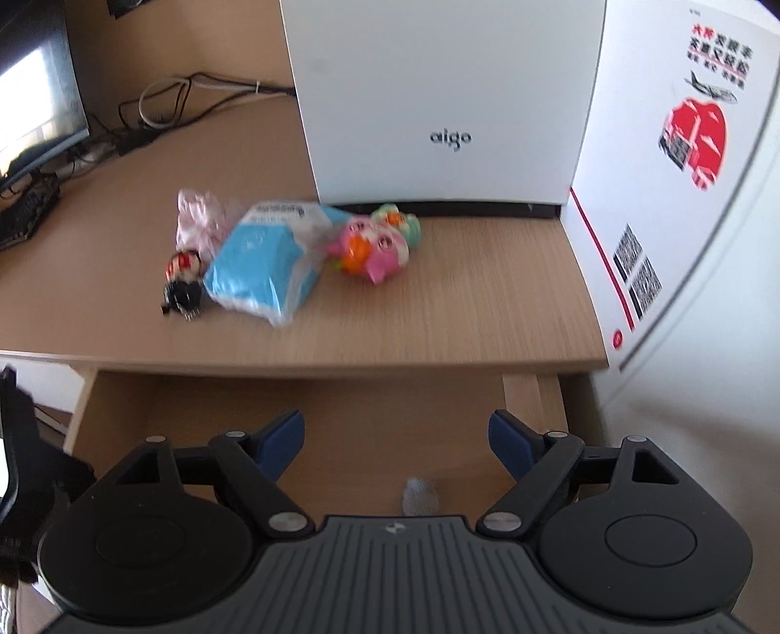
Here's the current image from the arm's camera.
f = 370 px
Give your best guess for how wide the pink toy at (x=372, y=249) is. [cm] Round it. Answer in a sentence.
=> The pink toy at (x=372, y=249) has a width of 5 cm.
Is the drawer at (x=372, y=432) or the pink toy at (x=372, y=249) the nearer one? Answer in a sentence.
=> Out of the drawer at (x=372, y=432) and the pink toy at (x=372, y=249), closest to the camera is the pink toy.
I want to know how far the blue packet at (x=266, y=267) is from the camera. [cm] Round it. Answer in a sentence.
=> From the lens, the blue packet at (x=266, y=267) is about 22 cm away.
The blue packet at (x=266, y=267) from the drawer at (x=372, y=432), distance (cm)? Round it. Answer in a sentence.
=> The distance from the blue packet at (x=266, y=267) to the drawer at (x=372, y=432) is 17 cm.
